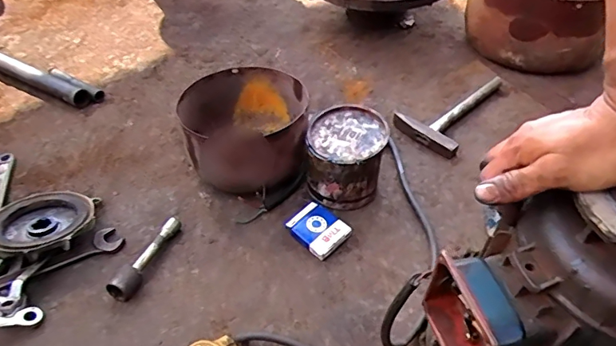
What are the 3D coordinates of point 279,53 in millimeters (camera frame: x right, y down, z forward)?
(-64, -269, 1079)

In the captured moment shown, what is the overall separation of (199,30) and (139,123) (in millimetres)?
352

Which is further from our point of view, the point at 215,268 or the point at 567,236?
the point at 215,268

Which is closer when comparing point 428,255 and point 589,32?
point 428,255

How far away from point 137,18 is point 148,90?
12.57 inches

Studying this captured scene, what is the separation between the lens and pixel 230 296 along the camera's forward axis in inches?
25.13

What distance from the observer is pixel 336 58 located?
105.0 centimetres

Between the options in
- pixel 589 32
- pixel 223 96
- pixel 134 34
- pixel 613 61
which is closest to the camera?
pixel 613 61

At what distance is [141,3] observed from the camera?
1.298m

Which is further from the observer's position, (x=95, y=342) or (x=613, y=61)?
(x=95, y=342)

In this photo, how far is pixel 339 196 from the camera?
2.401ft

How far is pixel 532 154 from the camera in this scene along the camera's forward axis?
1.235 ft

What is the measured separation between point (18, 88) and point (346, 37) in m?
0.739

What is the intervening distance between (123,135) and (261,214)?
339 mm

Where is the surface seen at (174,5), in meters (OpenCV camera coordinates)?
(-0.349, -0.436, 1.247)

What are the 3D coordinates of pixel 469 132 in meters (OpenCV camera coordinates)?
(0.302, -0.075, 0.898)

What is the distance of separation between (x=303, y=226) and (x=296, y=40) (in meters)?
0.573

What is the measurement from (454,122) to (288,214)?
1.256ft

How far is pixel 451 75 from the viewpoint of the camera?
1025 millimetres

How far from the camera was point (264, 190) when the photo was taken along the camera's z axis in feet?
2.402

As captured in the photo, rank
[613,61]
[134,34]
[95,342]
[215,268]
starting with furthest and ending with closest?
[134,34], [215,268], [95,342], [613,61]

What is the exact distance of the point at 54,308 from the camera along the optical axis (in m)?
0.624

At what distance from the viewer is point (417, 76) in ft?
3.341
